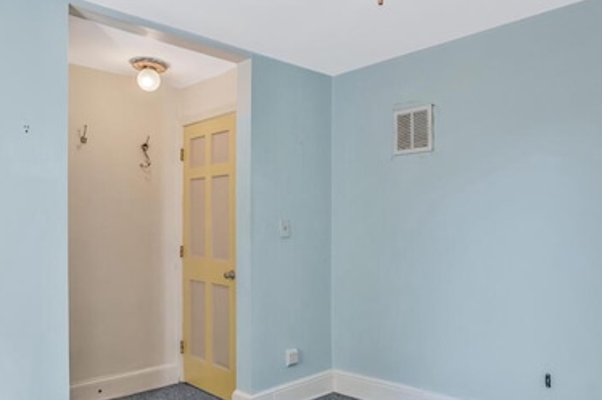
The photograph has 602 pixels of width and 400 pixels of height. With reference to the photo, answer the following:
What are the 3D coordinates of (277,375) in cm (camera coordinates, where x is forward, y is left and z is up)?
(344, 16, -124)

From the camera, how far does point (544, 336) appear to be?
8.82 feet

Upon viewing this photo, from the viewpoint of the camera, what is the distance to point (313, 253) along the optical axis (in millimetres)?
3748

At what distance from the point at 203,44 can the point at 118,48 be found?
662mm

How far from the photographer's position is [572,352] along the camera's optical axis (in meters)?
2.58

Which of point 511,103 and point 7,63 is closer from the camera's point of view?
point 7,63

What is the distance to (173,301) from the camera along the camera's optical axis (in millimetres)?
4164

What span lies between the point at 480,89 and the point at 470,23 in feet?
1.29

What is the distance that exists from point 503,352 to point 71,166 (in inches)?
127

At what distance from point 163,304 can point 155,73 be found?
6.02 feet

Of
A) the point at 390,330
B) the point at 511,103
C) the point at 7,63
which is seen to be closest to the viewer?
the point at 7,63

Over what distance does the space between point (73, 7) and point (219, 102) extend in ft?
4.43

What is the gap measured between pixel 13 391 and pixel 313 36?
2.53 m

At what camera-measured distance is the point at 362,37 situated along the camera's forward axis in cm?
319

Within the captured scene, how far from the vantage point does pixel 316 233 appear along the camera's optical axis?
379 centimetres

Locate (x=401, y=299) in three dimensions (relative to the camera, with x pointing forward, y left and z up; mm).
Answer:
(3407, -713, -706)

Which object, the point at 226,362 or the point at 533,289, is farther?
the point at 226,362

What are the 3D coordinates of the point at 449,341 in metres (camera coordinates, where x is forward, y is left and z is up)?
(3.11, -0.97, -0.92)

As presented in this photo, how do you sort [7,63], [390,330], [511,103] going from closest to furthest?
[7,63], [511,103], [390,330]

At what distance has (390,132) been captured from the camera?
11.6ft

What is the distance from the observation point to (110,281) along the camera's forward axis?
3.83 m

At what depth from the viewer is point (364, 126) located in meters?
3.71

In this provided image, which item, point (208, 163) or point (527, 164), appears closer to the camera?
point (527, 164)
